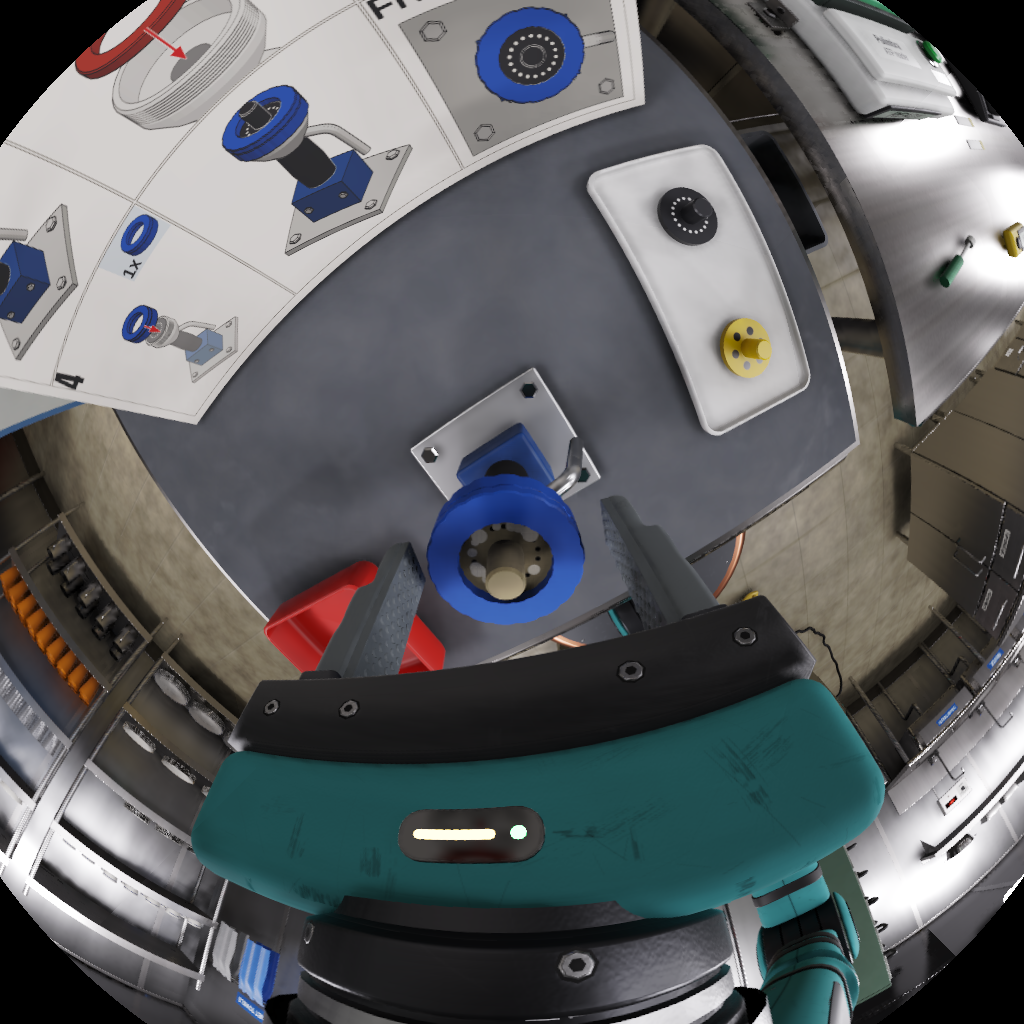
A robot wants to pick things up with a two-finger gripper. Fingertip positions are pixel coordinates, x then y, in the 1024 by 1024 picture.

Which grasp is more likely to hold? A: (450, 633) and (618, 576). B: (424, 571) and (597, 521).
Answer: B

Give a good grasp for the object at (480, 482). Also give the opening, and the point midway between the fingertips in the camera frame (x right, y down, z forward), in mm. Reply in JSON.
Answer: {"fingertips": [[411, 539], [602, 539]], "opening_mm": 80, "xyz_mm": [-2, 12, 155]}

